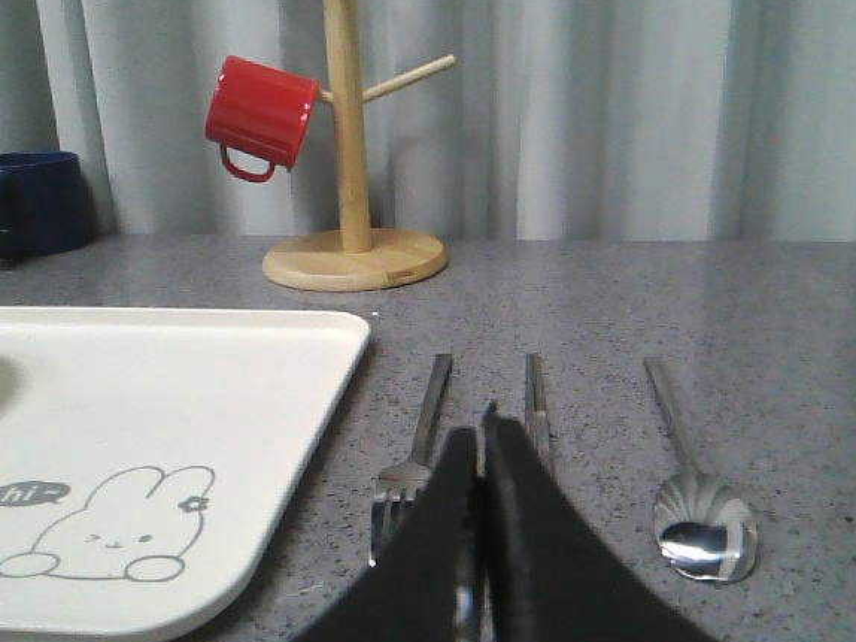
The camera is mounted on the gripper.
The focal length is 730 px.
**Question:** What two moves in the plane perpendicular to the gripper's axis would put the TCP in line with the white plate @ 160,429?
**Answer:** To center the white plate @ 160,429 on the tool axis, the gripper moves 155 mm left and 123 mm down.

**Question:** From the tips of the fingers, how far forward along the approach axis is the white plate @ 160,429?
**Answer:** Around 209 mm forward.

